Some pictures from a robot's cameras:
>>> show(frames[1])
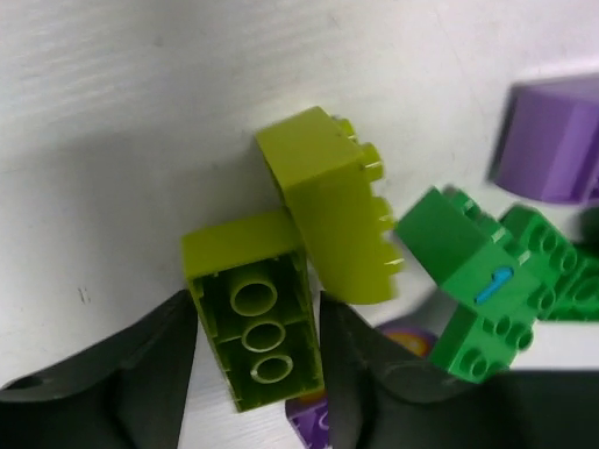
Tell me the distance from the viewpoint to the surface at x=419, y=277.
Around 17.1 cm
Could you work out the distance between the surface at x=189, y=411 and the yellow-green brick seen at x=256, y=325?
Around 7.3 cm
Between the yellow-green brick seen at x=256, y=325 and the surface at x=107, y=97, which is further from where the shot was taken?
The yellow-green brick seen at x=256, y=325
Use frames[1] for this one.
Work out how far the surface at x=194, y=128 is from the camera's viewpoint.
Around 11.7 cm
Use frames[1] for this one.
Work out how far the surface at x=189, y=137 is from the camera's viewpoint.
Around 11.8 cm
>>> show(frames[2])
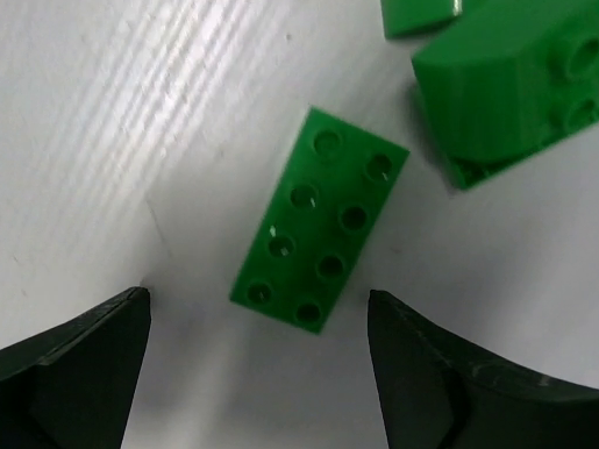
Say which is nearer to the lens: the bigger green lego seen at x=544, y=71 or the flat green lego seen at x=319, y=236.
The bigger green lego
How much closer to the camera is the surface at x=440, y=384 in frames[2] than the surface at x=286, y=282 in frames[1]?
5.0 cm
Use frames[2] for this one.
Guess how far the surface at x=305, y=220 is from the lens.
Around 13.4 cm
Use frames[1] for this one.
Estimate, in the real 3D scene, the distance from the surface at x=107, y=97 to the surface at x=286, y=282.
Around 6.8 cm
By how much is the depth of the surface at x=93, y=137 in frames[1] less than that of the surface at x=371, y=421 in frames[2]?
5.1 cm
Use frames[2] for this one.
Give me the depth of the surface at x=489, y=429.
Around 6.5 cm
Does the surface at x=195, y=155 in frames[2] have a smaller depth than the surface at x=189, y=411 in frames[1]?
Yep
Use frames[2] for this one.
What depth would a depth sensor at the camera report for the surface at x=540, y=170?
Around 14.5 cm
